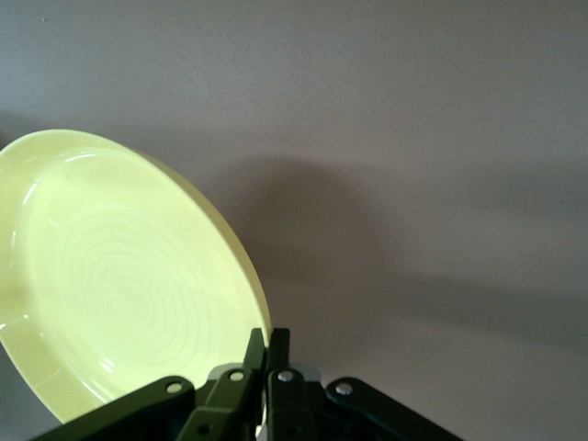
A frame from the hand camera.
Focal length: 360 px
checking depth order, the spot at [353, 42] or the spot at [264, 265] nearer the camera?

spot at [353, 42]

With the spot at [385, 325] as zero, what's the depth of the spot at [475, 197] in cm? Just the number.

-4.2

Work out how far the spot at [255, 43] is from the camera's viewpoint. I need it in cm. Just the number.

25.7

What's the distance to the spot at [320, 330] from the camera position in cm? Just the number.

29.7

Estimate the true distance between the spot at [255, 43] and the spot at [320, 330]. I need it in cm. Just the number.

22.9

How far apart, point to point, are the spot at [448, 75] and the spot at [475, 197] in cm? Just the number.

8.2

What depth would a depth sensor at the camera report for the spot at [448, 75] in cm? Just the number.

22.5

